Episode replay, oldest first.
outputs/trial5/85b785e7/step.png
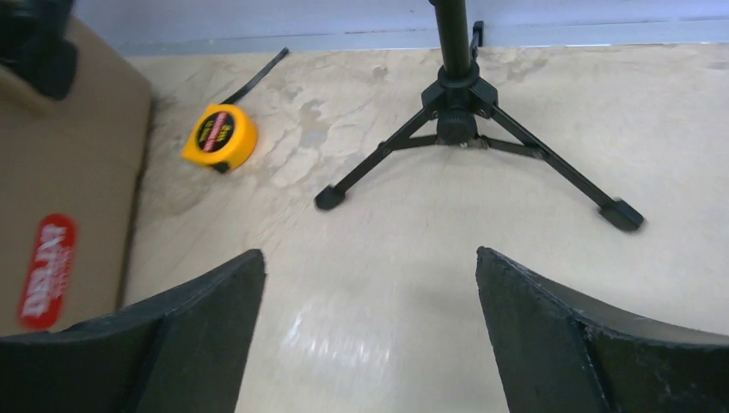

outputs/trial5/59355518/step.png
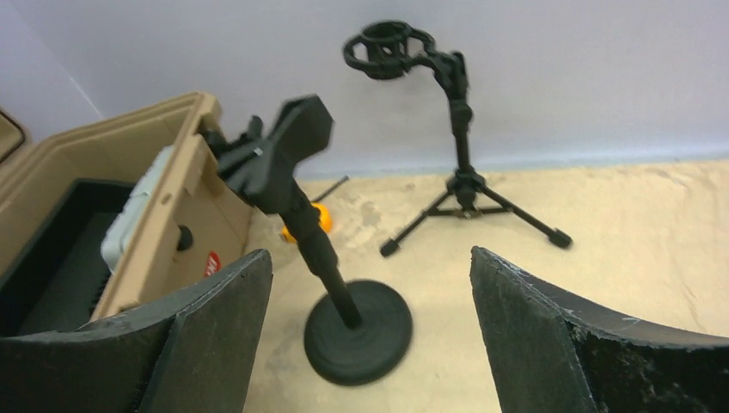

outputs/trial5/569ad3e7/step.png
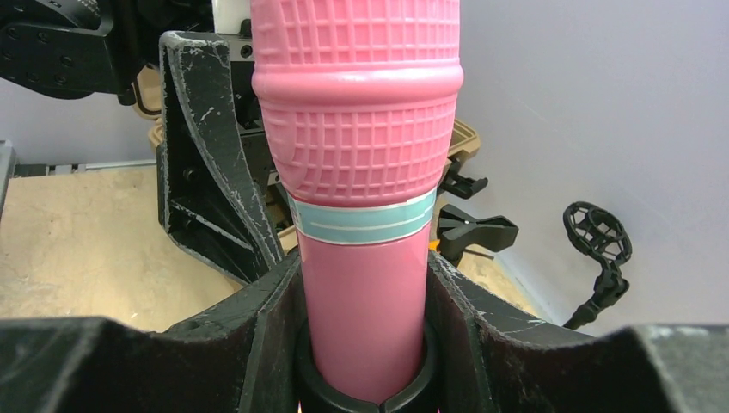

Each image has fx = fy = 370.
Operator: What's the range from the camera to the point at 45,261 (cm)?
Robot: ~47.1 cm
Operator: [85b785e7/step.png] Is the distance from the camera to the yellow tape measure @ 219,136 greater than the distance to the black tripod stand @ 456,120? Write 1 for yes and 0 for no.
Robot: 1
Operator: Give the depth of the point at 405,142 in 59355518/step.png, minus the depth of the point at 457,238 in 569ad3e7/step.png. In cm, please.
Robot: 16.9 cm
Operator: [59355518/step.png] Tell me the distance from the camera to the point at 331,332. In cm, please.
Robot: ~36.0 cm
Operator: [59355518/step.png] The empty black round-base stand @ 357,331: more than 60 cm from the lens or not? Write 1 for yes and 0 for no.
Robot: 0
